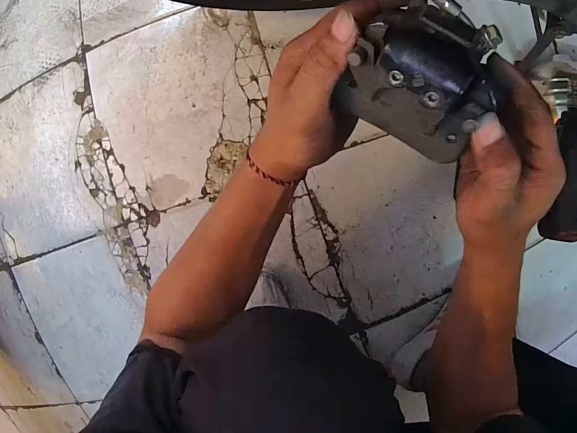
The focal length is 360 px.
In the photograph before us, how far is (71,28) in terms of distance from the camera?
0.49 meters

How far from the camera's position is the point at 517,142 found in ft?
0.63

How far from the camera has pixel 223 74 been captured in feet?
1.72

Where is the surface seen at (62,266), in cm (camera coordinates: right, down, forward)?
(-40.8, 10.3, 55.3)

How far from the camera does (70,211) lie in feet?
1.79

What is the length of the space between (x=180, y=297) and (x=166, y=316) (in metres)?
0.03

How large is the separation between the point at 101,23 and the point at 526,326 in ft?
3.40

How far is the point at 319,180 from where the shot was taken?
55.7 cm

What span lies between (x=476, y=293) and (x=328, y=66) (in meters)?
0.20

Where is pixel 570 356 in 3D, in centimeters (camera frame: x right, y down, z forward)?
(69.6, 39.9, 67.1)

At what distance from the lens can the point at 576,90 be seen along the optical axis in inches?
12.67

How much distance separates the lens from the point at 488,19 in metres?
0.55

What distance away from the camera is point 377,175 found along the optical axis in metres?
0.56

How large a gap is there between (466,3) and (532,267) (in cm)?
55.7

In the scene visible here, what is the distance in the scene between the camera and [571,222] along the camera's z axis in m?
0.33

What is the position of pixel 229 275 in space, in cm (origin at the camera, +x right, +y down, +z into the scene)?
(-5.0, 5.0, 29.8)
